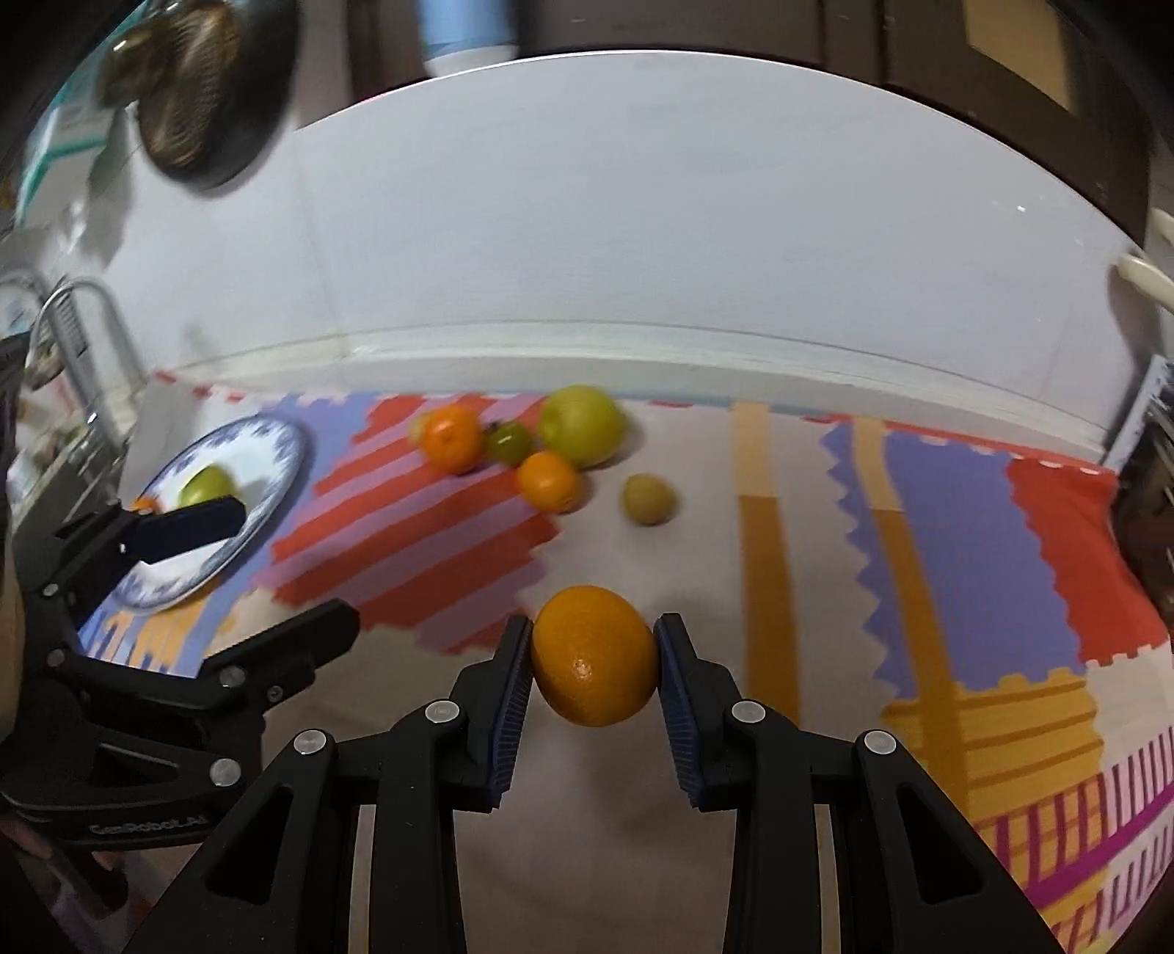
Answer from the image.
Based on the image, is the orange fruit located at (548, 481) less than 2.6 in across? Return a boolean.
True
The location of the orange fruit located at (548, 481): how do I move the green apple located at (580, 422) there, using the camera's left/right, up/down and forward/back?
0.6 in left, 1.3 in down, 0.4 in back.
